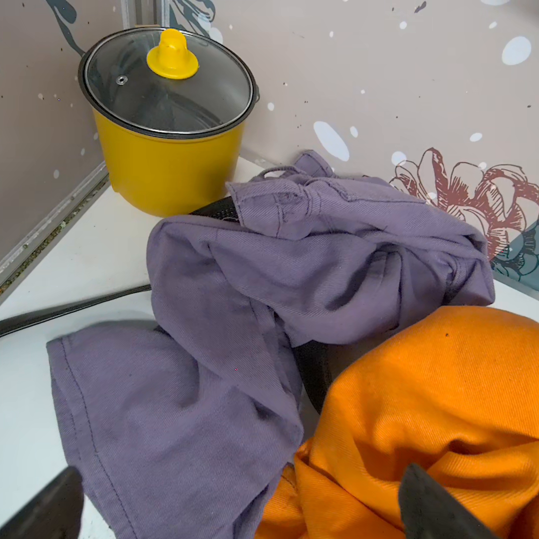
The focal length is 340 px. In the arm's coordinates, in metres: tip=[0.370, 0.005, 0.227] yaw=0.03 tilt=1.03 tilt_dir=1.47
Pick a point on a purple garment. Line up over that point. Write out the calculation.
Purple garment: pixel (230, 308)
Going straight down, the gripper lands at: (187, 500)
Error right in the image ≈ 0.023 m
Error up in the image ≈ 0.133 m
Image right, in the arm's axes = (cos(yaw), sin(yaw)) = (cos(0.03), sin(0.03)) = (1.000, 0.030)
Image up, in the arm's axes = (-sin(yaw), cos(yaw)) = (-0.030, 1.000)
Move = error right · image right + error up · image up = 0.023 · (1.000, 0.030) + 0.133 · (-0.030, 1.000) = (0.019, 0.134) m
Goal = tip + move = (0.370, 0.005) + (0.019, 0.134) = (0.389, 0.139) m
Distance to move = √(0.019² + 0.134²) = 0.135 m
Lined up before moving (within 0.02 m)? 0.135 ≥ 0.02, so no
